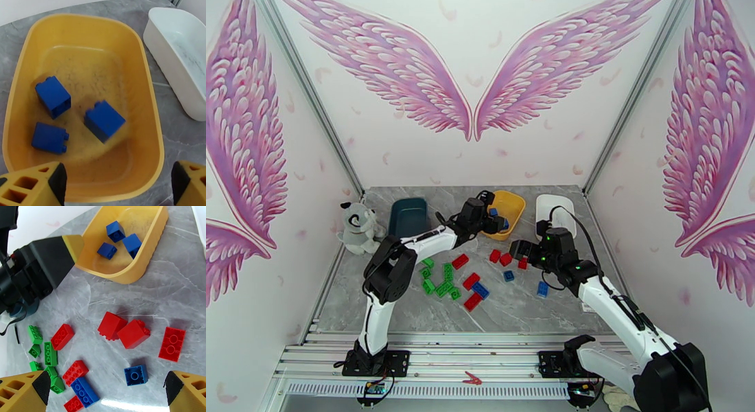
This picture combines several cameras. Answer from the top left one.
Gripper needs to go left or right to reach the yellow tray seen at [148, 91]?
right
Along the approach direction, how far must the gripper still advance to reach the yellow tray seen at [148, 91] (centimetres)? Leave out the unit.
12.8
